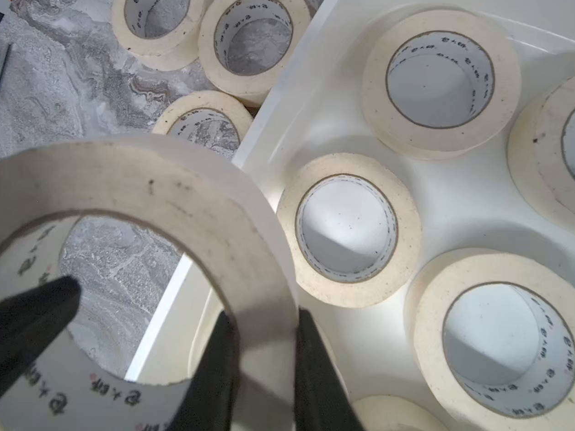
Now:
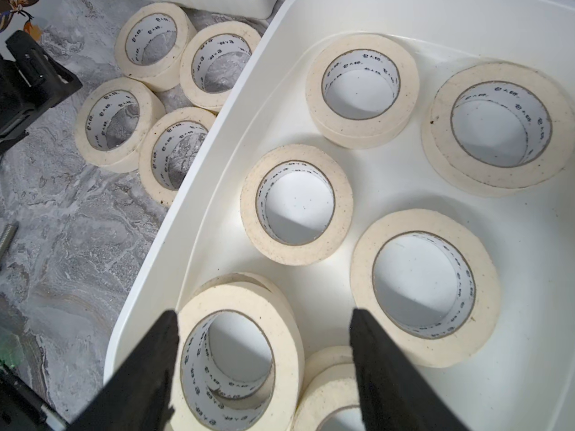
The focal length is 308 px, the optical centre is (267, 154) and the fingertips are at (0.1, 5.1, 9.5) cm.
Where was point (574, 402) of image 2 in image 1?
out of view
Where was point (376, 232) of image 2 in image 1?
[450, 277]
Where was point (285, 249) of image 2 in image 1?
[332, 286]
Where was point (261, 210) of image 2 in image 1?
[300, 229]
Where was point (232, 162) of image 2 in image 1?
[267, 171]
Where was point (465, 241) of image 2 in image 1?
[569, 302]
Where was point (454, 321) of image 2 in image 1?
[541, 394]
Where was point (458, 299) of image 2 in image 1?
[541, 361]
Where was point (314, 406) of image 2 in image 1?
out of view
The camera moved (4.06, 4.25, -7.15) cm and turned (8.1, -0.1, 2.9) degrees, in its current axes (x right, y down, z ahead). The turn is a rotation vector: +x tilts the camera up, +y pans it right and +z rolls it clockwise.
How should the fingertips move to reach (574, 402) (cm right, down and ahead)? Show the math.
In image 1: out of view, so can't triangulate
Depth ≈ 20.9 cm
Right of the camera ≈ 21.0 cm
Down from the camera ≈ 15.8 cm
From the fingertips = (right, down, depth) - fingertips = (21.0, 15.8, 20.9) - (0.1, 5.1, 9.5) = (20.9, 10.7, 11.4) cm
Between the fingers? no
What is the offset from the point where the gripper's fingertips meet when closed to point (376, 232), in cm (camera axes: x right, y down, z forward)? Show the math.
In image 1: (450, 277)
Lens distortion: small
With the camera's turn undone = (450, 277) rotated by (-8.1, 0.1, -2.9) degrees = (471, 321)
Shift in x = 471 - 376 = 95 px
Pixels from centre = 471 - 267 = 204 px
Depth = (focal length × move right - pixels from centre × move ahead) / shift = (308 × 4.06 - 204 × (-7.15)) / 95 = (1250.48 - (-1458.6)) / 95 = 2709.08 / 95 = 28.5 cm
Right of the camera ≈ 10.1 cm
Down from the camera ≈ 6.8 cm
From the fingertips = (right, down, depth) - fingertips = (10.1, 6.8, 28.5) - (0.1, 5.1, 9.5) = (10.0, 1.7, 19.0) cm
Between the fingers? no
